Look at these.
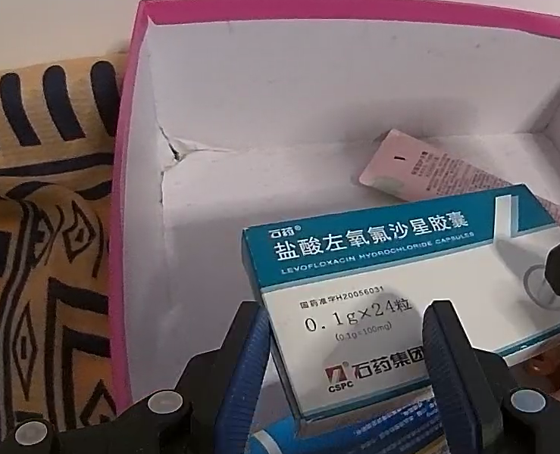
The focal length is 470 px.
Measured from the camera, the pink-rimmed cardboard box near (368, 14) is 21.0 centimetres away.
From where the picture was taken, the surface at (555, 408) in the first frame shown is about 6.7 centimetres away.
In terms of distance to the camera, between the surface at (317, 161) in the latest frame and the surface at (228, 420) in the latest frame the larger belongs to the surface at (317, 161) in the latest frame.
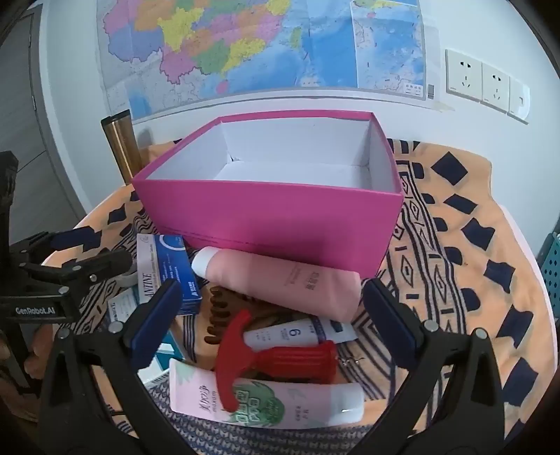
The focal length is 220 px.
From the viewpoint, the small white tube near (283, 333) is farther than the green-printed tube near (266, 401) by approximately 5.2 centimetres.
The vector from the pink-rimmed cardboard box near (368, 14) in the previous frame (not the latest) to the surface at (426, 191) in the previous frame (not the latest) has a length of 10.7 centimetres.
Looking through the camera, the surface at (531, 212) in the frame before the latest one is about 15.2 centimetres away.
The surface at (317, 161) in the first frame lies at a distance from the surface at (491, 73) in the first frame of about 12.1 centimetres.
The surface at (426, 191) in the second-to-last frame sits 26.0 centimetres from the camera.
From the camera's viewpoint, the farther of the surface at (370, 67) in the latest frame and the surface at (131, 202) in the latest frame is the surface at (131, 202) in the latest frame.
